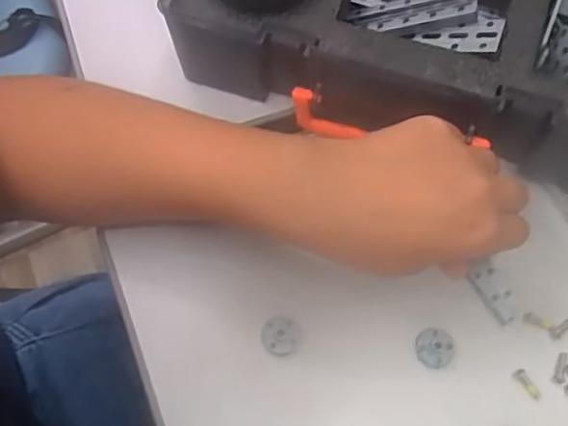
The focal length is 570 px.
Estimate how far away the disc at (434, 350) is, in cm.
32.8
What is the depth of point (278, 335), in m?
0.329
